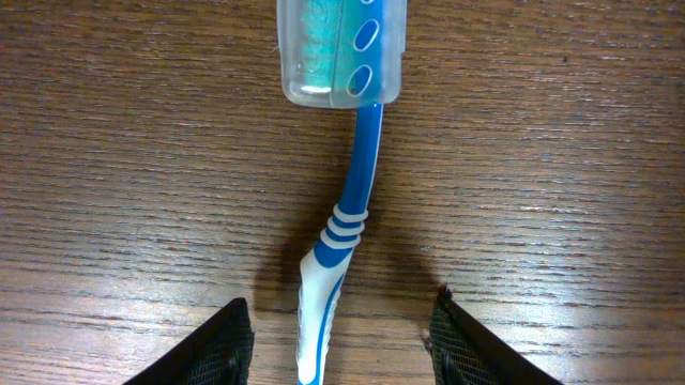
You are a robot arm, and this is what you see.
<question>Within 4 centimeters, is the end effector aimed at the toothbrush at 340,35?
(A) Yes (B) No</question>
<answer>(B) No</answer>
